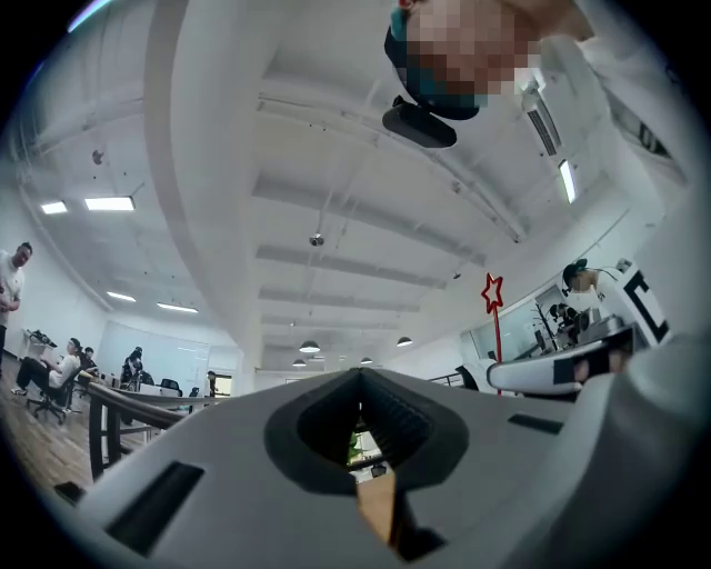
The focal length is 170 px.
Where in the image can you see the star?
[491,292]

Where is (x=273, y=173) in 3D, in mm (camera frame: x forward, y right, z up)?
(1952, -1146, 1549)

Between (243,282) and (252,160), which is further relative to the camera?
(243,282)

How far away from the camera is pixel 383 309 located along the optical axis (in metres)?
5.532

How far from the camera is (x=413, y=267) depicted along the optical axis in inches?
167.06

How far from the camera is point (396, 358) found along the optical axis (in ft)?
22.400

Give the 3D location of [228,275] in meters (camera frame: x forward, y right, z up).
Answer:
(2.045, -1.813, 0.141)

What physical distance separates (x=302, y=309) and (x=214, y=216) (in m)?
4.044

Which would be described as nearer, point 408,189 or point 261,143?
point 261,143

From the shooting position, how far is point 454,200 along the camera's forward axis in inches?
101.18

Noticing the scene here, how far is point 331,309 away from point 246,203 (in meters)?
3.830

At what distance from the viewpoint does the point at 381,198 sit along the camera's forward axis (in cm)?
250.2

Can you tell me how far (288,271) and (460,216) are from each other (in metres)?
3.885

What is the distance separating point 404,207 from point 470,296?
3.758 m

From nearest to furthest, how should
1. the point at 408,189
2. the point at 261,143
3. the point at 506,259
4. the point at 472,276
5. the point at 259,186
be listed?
the point at 261,143, the point at 259,186, the point at 408,189, the point at 506,259, the point at 472,276

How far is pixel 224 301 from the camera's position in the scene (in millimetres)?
2070

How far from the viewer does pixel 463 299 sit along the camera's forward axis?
189.84 inches

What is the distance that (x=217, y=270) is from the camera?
5.404ft
